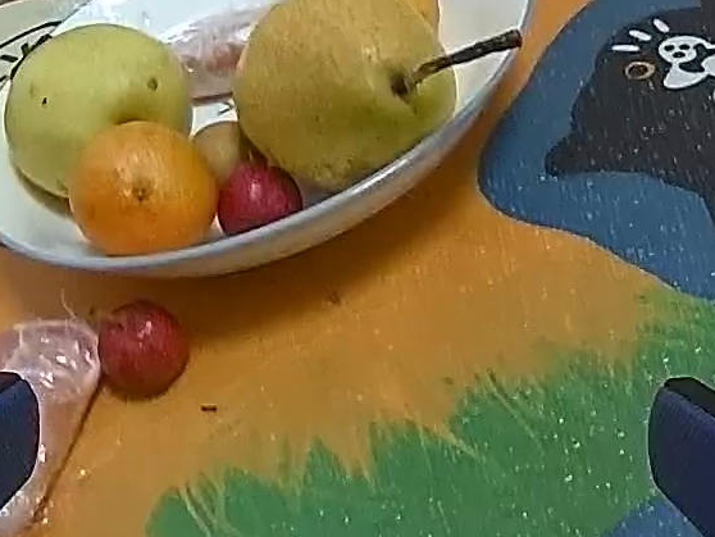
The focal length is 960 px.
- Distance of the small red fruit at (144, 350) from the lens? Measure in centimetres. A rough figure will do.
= 26
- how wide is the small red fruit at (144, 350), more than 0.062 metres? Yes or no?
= no
